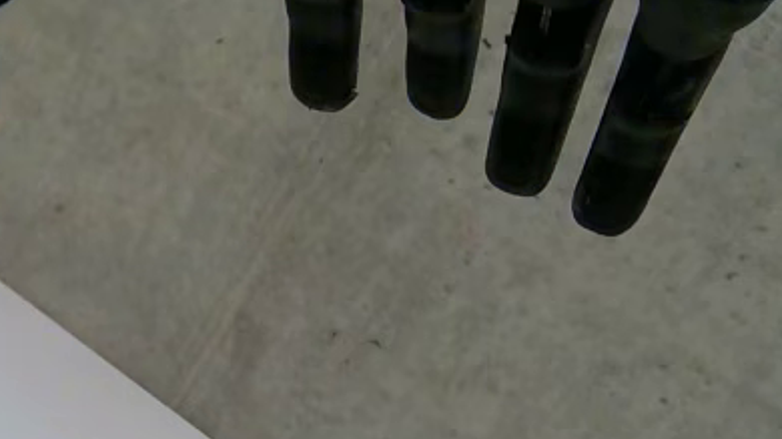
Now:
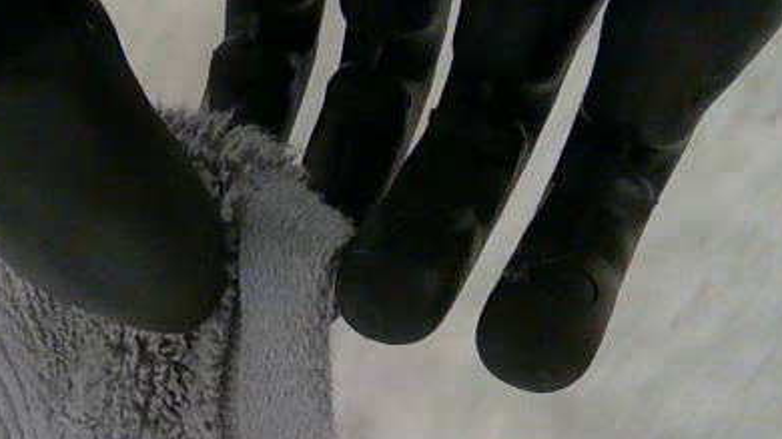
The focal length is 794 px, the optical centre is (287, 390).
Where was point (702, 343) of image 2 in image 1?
out of view
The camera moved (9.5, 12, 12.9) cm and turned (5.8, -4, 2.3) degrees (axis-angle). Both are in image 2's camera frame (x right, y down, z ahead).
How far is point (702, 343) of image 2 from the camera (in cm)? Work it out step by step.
In image 1: out of view, so can't triangulate
Estimated depth ~ 47.7 cm
